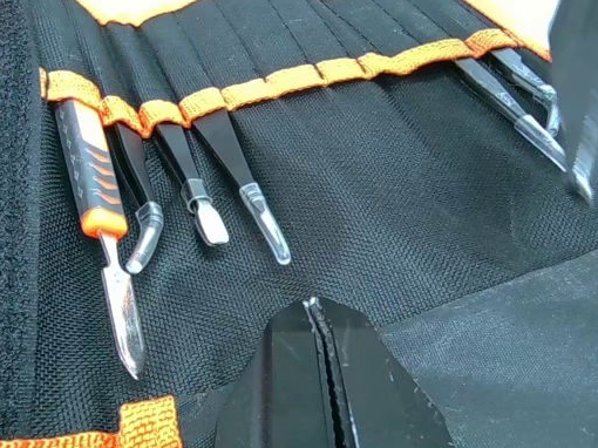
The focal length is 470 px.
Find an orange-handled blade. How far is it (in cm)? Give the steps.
Location: (92, 176)
Edges: (70, 174), (112, 164)
Apparent size = sqrt((112 - 70)^2 + (174 - 164)^2) = 43 px
Physical size ≈ 1.0 cm
Depth = focal length * physical size / apparent size = 470 * 1.0 / 43 = 10.9 cm
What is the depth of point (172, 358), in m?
0.098
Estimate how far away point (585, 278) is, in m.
0.107
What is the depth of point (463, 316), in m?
0.101
